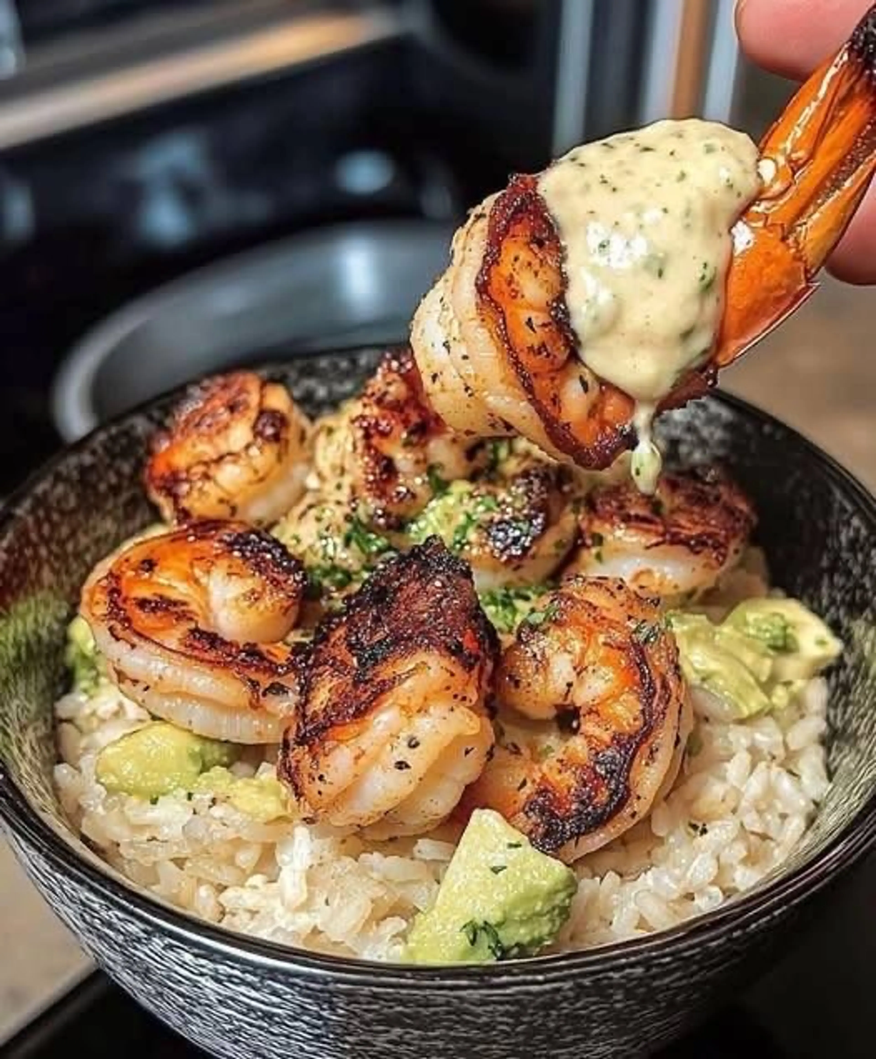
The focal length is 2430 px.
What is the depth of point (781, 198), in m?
0.41
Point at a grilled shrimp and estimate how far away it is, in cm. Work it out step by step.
Location: (394, 700)
Edges: (354, 825), (443, 545)
Apparent size = √((443 - 354)² + (825 - 545)²) = 294 px
Physical size ≈ 4.8 cm
Depth = focal length × physical size / apparent size = 2430 × 4.8 / 294 = 39.7 cm
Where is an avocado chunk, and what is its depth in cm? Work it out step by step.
Location: (754, 654)
Edges: (680, 658), (841, 647)
Apparent size = √((841 - 680)² + (658 - 647)²) = 161 px
Physical size ≈ 3.0 cm
Depth = focal length × physical size / apparent size = 2430 × 3.0 / 161 = 45.3 cm
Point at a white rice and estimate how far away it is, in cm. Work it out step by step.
Location: (399, 879)
Edges: (97, 847), (807, 821)
Apparent size = √((807 - 97)² + (847 - 821)²) = 710 px
Physical size ≈ 12.3 cm
Depth = focal length × physical size / apparent size = 2430 × 12.3 / 710 = 42.1 cm
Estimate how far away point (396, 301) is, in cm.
80.9
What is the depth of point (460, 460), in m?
0.47
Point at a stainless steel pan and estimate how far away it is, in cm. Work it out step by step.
Location: (252, 316)
Edges: (52, 395), (449, 243)
Apparent size = √((449 - 52)² + (395 - 243)²) = 425 px
Physical size ≈ 13.9 cm
Depth = focal length × physical size / apparent size = 2430 × 13.9 / 425 = 79.5 cm
